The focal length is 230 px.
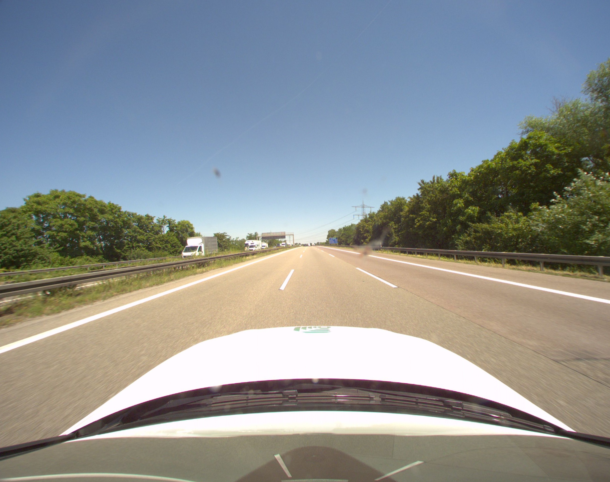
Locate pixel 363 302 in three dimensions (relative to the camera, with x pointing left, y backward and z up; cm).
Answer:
(-136, -577, -155)

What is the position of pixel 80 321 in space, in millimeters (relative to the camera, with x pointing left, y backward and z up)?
(4864, -4848, -1715)

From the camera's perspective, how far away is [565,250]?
37.4 ft

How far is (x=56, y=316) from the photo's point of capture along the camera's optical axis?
5.26 meters

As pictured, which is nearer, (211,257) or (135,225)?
(211,257)

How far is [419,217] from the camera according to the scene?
26440mm

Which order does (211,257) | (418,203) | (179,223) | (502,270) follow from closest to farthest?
1. (502,270)
2. (211,257)
3. (418,203)
4. (179,223)

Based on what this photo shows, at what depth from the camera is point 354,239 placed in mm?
65771

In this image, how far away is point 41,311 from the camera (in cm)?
566

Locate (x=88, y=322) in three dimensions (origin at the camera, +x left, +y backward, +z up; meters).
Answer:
(4.63, -4.78, -1.70)

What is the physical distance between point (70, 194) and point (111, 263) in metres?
11.0

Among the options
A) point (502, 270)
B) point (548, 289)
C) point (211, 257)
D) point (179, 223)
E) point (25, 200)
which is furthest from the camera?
point (179, 223)

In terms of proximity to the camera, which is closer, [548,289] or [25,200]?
[548,289]

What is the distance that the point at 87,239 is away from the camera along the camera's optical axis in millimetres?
31607

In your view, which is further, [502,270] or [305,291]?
[502,270]

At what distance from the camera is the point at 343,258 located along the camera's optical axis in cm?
2253

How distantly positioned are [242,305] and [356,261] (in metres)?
13.6

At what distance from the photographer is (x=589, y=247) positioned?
38.1 feet

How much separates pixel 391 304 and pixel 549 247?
13.2m

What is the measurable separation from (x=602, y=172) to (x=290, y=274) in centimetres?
1859

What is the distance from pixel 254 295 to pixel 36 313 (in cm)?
517

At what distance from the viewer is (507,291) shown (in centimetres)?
635

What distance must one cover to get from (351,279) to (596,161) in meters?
20.9
